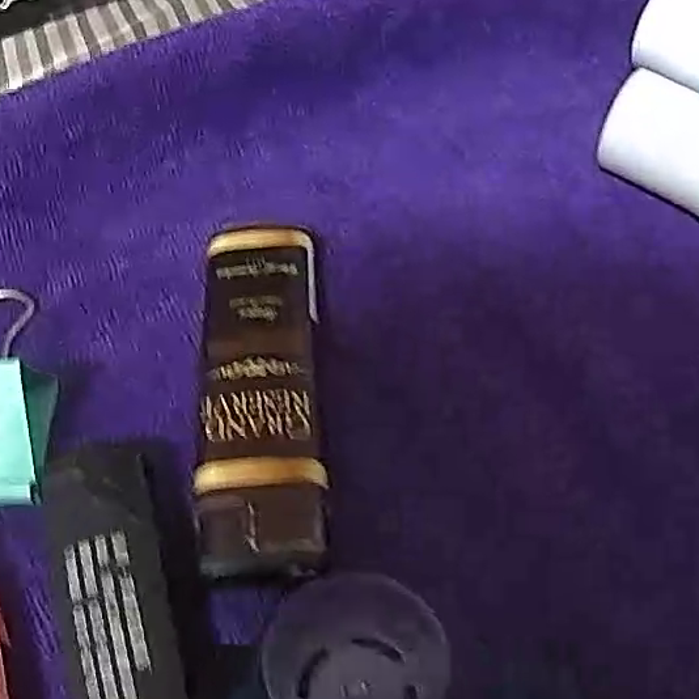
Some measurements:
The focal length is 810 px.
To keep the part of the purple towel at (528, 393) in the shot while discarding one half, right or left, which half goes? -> left
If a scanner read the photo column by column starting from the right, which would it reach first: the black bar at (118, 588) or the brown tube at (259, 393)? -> the brown tube
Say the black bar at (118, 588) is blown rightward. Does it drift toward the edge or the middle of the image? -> the middle
